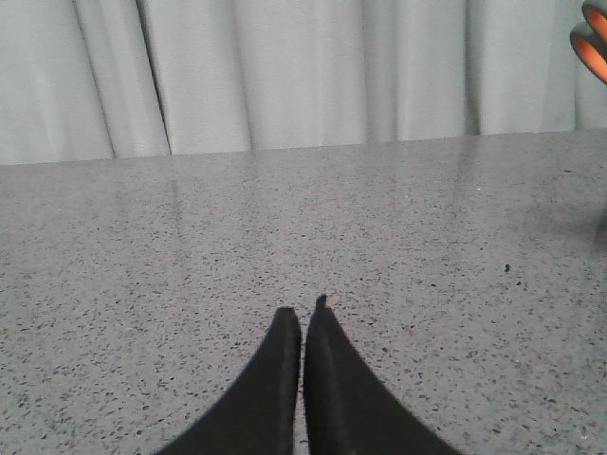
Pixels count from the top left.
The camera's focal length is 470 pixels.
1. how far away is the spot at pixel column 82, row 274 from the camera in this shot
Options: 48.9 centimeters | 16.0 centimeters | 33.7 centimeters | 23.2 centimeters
33.7 centimeters
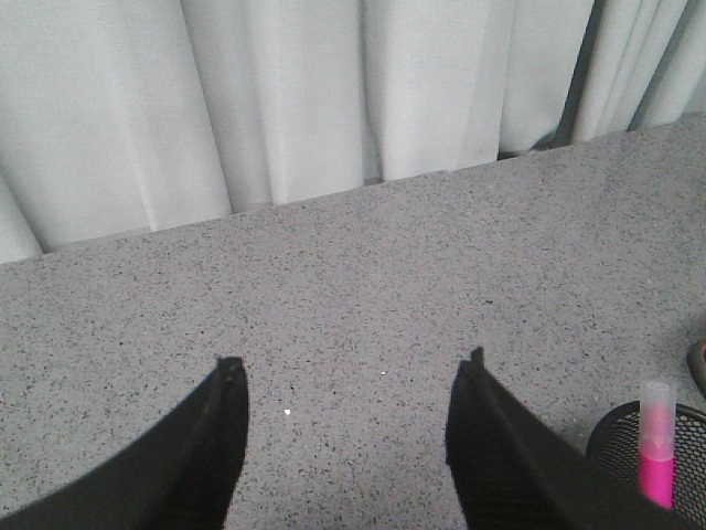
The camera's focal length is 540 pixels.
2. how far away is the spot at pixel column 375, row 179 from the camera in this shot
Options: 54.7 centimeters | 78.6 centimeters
54.7 centimeters
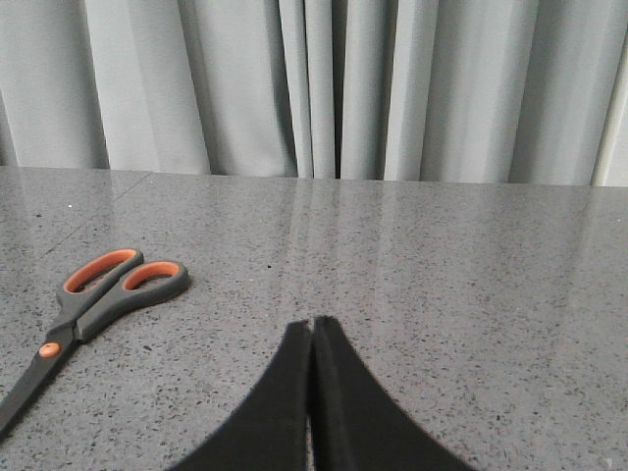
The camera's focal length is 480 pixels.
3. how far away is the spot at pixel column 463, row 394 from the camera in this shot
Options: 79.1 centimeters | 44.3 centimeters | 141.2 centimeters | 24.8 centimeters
24.8 centimeters
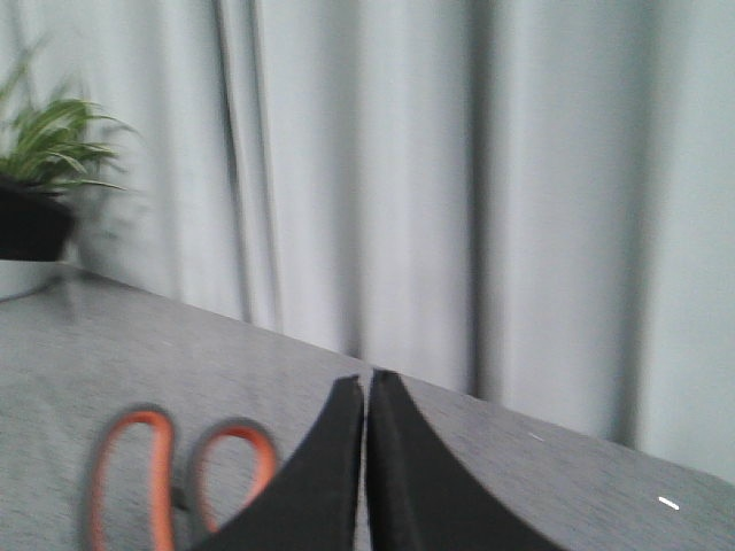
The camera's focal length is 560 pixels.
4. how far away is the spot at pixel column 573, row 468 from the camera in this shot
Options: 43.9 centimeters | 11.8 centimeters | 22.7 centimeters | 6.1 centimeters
43.9 centimeters
